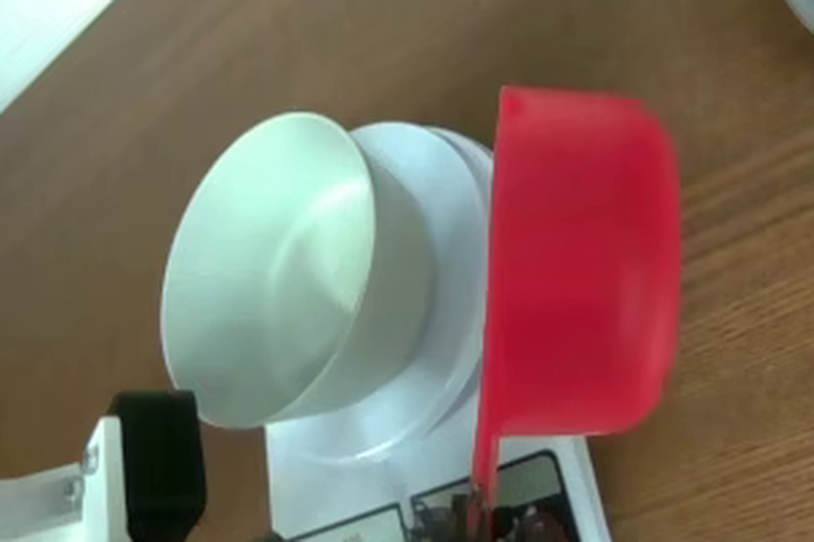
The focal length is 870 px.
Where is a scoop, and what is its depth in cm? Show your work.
Position in the image: (583, 249)
Edge pixels: (490, 299), (676, 311)
Span in the image = sqrt((676 - 490)^2 + (311 - 299)^2) = 186 px
Real span: about 2.2 cm
Depth = focal length * real span / span in the image = 870 * 2.2 / 186 = 10.3 cm
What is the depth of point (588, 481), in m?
0.293
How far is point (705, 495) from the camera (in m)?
0.286
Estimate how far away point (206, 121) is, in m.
0.536
